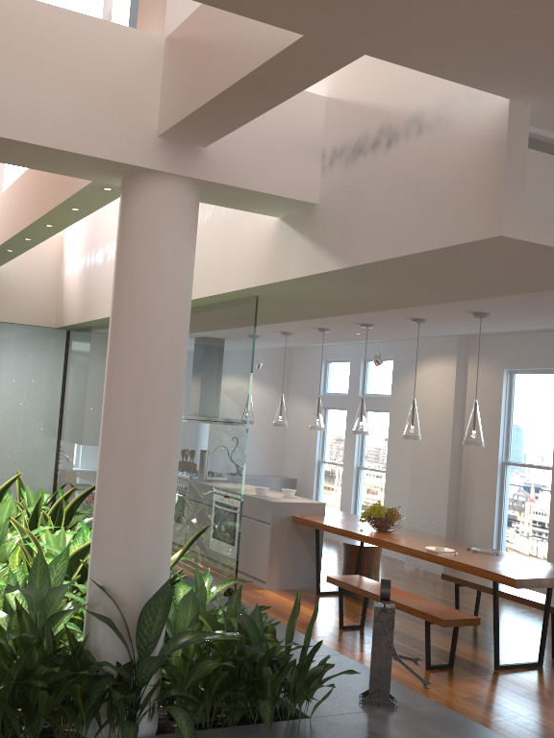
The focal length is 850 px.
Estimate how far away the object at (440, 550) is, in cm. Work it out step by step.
Edge pixels: (425, 548), (455, 551)
True span ~ 23.3 cm
Apparent span = sqrt((455 - 425)**2 + (551 - 548)**2) = 30 px
Distance = focal length * true span / apparent span = 850 * 23.3 / 30 = 660.2 cm
